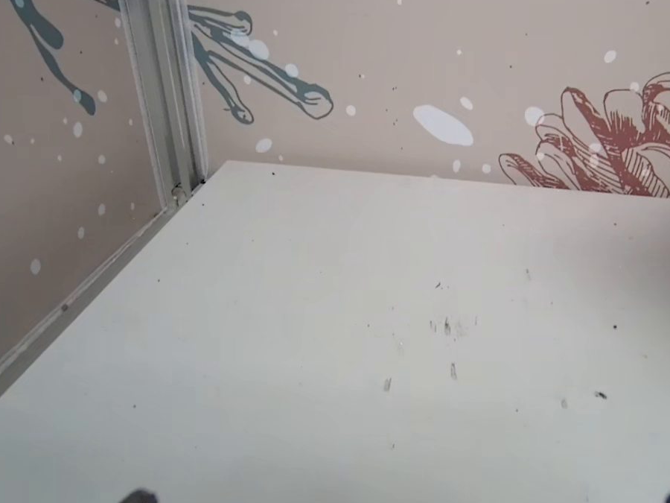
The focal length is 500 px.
How far into the scene is point (482, 489), counting from the camera?

Maybe 232 mm.

In three-dimensional space, how far apart are point (285, 100) and point (380, 135)?

Roughly 101 mm in a straight line.

Could you estimate how far point (127, 283) is from the camera?

Approximately 375 mm.

Estimate the camera's range to point (150, 265).

About 392 mm from the camera.

As seen in the photo, which lies farther from the camera: point (380, 135) or point (466, 252)?

Probably point (380, 135).

Can you estimate how far point (127, 283) is from point (466, 252)?

roughly 248 mm

